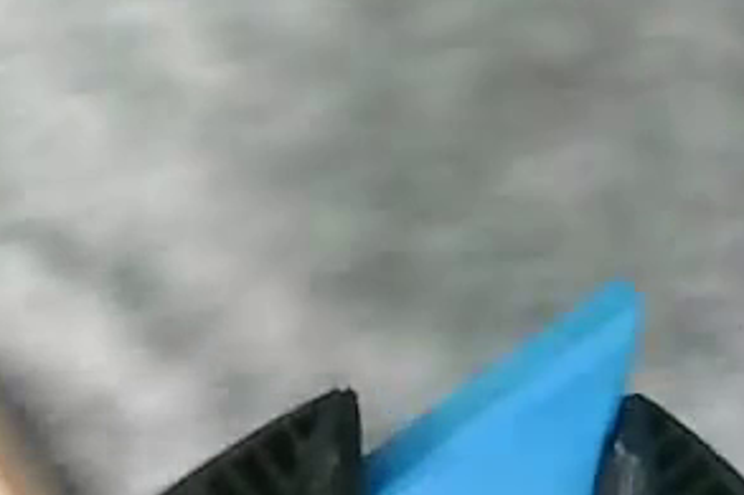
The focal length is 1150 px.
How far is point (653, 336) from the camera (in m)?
0.133
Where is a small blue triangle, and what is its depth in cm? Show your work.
Pixel: (478, 491)
Edge pixels: (403, 432), (592, 483)
Apparent size = √((592 - 403)² + (483 - 432)²) = 196 px
Physical size ≈ 1.9 cm
Distance from the camera = focal length · physical size / apparent size = 1150 · 1.9 / 196 = 11.1 cm
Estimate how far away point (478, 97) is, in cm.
12.3
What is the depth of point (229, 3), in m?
0.120
